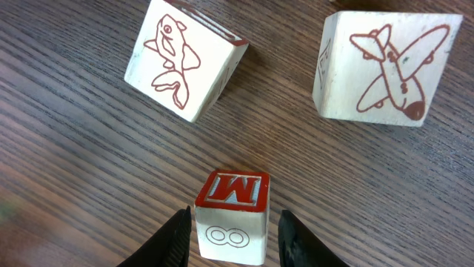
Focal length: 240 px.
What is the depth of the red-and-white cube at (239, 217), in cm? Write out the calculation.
Physical span ≈ 3.0 cm
Opposite edges: (195, 215), (267, 219)
Span in pixels = √((267 - 195)² + (219 - 215)²) = 72 px
Depth = focal length × physical span / span in pixels = 240 × 3.0 / 72 = 10.0 cm
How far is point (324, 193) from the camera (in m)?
0.119
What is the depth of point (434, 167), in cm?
10.3
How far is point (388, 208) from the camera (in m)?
0.115
